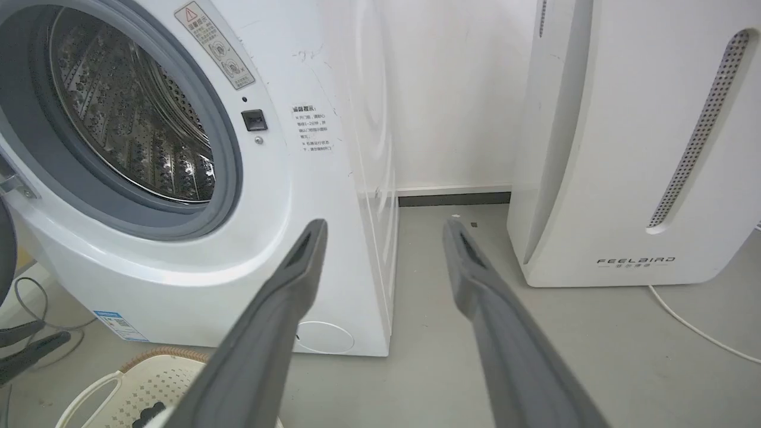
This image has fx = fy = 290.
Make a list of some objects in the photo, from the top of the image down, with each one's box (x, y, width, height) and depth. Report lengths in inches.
- white washing machine: [0, 0, 398, 356]; 22.7 in
- white air purifier: [507, 0, 254, 287]; 16.6 in
- white laundry basket: [56, 347, 153, 81]; 19.4 in

